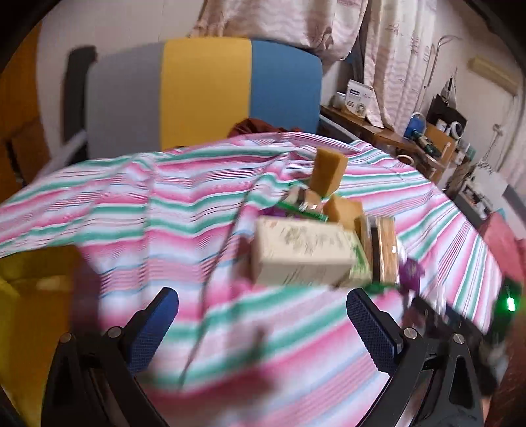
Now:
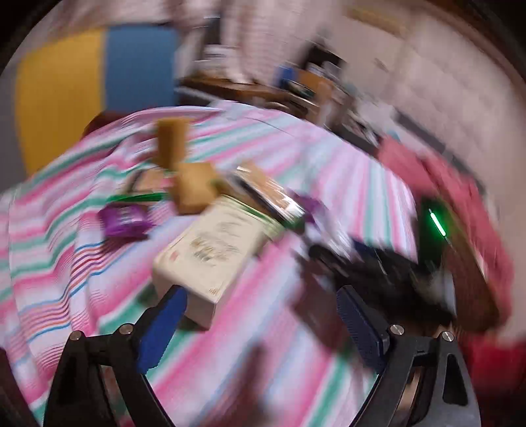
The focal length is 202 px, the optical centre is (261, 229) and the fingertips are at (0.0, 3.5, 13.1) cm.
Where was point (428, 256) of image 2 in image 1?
[497, 328]
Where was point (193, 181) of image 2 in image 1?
[343, 214]
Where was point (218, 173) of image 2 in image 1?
[362, 214]
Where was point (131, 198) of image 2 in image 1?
[300, 211]
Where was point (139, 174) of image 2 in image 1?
[302, 191]
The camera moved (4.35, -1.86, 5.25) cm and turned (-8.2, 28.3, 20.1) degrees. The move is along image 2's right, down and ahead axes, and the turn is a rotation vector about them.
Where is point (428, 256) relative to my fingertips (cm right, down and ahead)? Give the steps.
In image 1: (497, 328)
Lens distortion: too large to triangulate
Depth: about 11.8 cm
Right of the camera: about 13.2 cm
Down from the camera: about 2.1 cm
From the fingertips = (right, down, depth) - fingertips = (13.2, 2.1, 11.8) - (0.0, 3.5, 13.1) = (13.2, -1.4, -1.3) cm
If I closed now, would that point be between the fingertips? no
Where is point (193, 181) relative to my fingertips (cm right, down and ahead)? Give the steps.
In image 1: (343, 214)
Lens distortion: too large to triangulate
Depth: about 23.0 cm
Right of the camera: about -8.2 cm
Down from the camera: about -5.8 cm
From the fingertips = (right, down, depth) - fingertips = (-8.2, -5.8, 23.0) - (0.0, 3.5, 13.1) = (-8.2, -9.3, 9.9) cm
If I closed now, would that point be between the fingertips? no
